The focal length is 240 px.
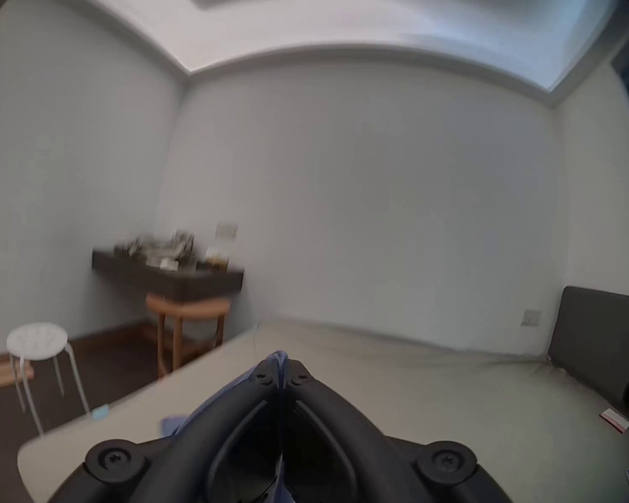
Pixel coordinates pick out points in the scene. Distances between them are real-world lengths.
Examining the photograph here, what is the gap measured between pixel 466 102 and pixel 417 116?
431 mm

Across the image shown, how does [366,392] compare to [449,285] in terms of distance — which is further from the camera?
[449,285]

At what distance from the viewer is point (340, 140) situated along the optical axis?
4.787 ft

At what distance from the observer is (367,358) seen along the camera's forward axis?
104.7 centimetres

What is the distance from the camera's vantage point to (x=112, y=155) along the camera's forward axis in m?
1.221

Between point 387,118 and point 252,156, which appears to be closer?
point 387,118

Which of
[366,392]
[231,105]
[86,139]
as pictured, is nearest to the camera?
[366,392]

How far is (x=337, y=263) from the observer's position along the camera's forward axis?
57.20 inches

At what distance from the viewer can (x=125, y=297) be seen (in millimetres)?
1517

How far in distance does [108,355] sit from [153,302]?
0.917 meters

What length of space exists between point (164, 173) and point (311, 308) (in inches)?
66.37

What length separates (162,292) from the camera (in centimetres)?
101.4

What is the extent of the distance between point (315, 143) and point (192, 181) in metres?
1.009

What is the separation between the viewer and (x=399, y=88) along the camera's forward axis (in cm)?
137.6

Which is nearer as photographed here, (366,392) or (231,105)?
(366,392)

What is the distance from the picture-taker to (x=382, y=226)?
4.602ft

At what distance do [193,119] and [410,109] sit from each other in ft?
5.678

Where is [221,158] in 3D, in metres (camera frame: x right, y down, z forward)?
(-0.687, -0.709, 1.639)

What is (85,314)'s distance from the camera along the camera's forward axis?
3.750ft

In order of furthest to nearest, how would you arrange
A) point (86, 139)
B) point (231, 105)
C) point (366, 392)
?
point (231, 105) → point (86, 139) → point (366, 392)

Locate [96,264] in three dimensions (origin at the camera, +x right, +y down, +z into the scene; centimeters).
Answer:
(-147.4, 8.2, 118.4)

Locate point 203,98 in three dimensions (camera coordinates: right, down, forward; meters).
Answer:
(-0.929, -1.381, 1.697)

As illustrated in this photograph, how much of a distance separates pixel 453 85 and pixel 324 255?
1565 millimetres
